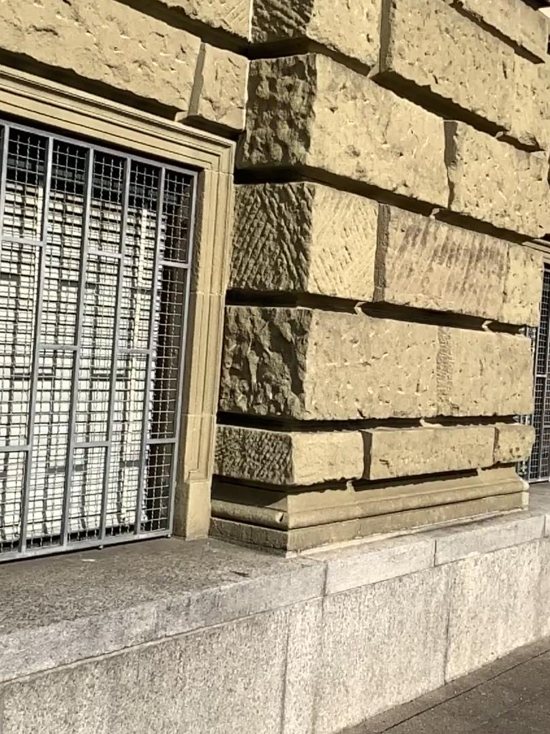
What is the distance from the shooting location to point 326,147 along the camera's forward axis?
15.0 feet

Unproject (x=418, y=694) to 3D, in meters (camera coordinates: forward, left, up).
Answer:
(4.87, -0.64, -1.47)

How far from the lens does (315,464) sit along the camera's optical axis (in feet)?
15.0

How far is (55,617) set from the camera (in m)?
3.24

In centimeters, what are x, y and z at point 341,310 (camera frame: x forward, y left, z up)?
(462, -28, 24)

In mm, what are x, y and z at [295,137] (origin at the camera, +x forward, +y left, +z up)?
(4532, -86, 956)

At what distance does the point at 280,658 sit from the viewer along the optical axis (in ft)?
13.6

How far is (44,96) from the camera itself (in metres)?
3.72

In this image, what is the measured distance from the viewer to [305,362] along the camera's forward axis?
4498 millimetres

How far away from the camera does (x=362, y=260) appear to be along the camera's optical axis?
4.67 m

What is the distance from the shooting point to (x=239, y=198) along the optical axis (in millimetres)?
4455

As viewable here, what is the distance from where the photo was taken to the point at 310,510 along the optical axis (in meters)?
4.57
